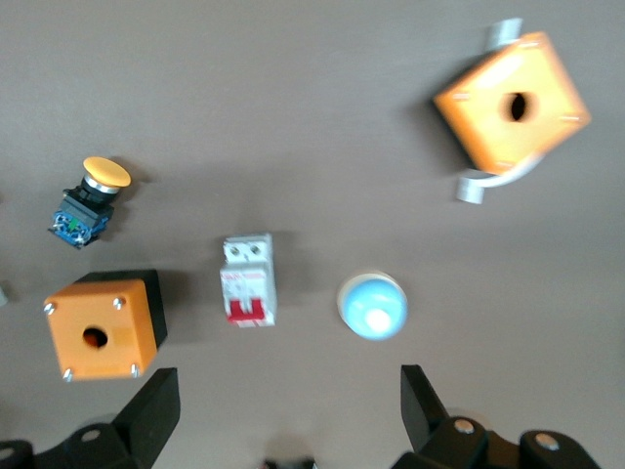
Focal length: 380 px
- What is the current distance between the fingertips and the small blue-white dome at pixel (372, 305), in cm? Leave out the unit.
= 18.9
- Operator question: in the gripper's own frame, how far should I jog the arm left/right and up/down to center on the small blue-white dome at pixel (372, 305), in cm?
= 6.4 to the right and 2.3 down
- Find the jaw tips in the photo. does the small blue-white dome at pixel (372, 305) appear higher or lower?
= higher
